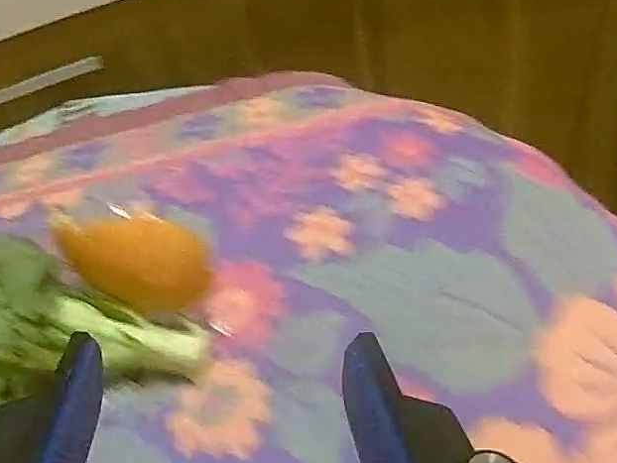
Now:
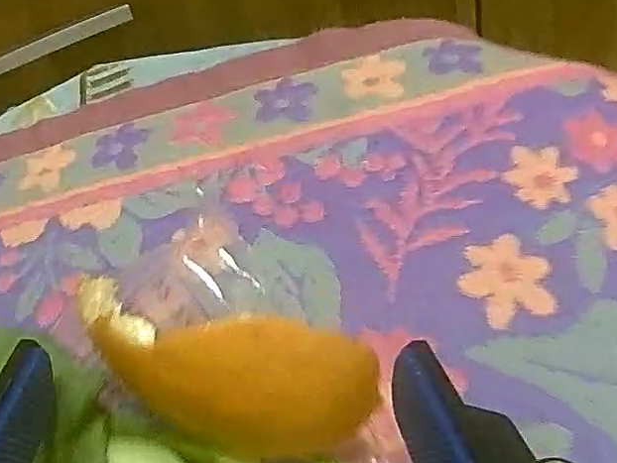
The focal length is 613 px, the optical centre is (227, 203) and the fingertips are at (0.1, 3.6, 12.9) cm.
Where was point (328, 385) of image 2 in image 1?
[180, 267]
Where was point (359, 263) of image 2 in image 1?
[229, 224]
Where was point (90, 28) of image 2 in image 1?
[69, 72]
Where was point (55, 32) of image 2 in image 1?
[42, 74]
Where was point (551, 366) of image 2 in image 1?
[341, 282]
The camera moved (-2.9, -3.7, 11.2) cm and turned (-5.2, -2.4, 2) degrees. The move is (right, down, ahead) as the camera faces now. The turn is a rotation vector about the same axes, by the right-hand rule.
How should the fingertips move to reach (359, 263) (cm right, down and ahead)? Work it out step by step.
In image 1: (229, 224)
Lens distortion: small
Without the rotation = (229, 224) rotated by (5.2, 2.4, -2) degrees = (254, 168)
Disparity in x = 254 - 359 = -105 px
Pixels from centre = 254 - 227 = 27 px
Depth = (focal length * move right - pixels from centre * move ahead) / disparity = (613 * (-2.9) - 27 * 11.2) / (-105) = (-1777.7 - 302.4) / (-105) = -2080.1 / (-105) = 19.8 cm
Right of the camera = (x - centre x) * depth / focal length = (359 - 227) * 19.8 / 613 = 4.3 cm
Down from the camera = (y - centre y) * depth / focal length = (263 - 203) * 19.8 / 613 = 1.9 cm
Offset = (right, down, depth) - fingertips = (4.3, 1.9, 19.8) - (0.1, 3.6, 12.9) = (4.2, -1.7, 6.9) cm
Would the fingertips close on that exact spot? no
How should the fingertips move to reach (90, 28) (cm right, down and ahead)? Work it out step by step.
In image 1: (69, 72)
Lens distortion: small
Without the rotation = (69, 72) rotated by (5.2, 2.4, -2) degrees = (87, 19)
Disparity in y = 19 - 28 = -9 px, too small to triangulate
Depth ≈ 33.5 cm
Right of the camera ≈ -7.8 cm
Down from the camera ≈ -10.1 cm
Offset = (right, down, depth) - fingertips = (-7.8, -10.1, 33.5) - (0.1, 3.6, 12.9) = (-7.9, -13.7, 20.6) cm
Would the fingertips close on that exact spot? no
